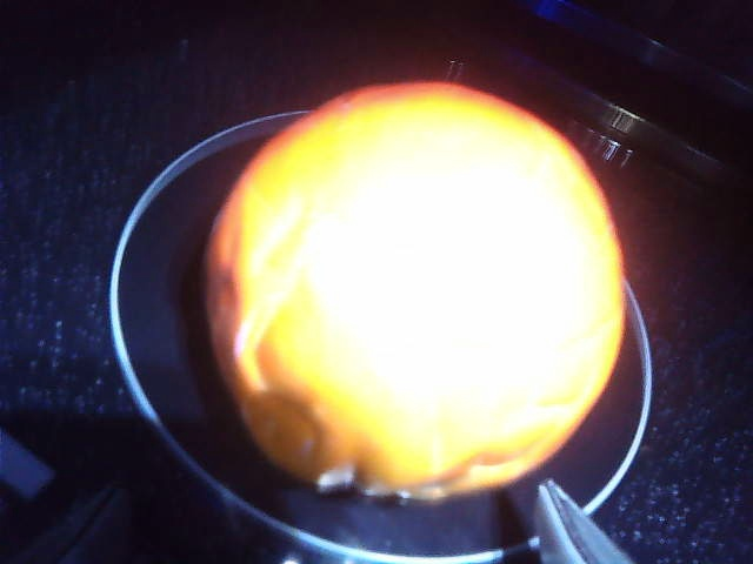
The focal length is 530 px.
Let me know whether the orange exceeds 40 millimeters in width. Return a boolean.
True
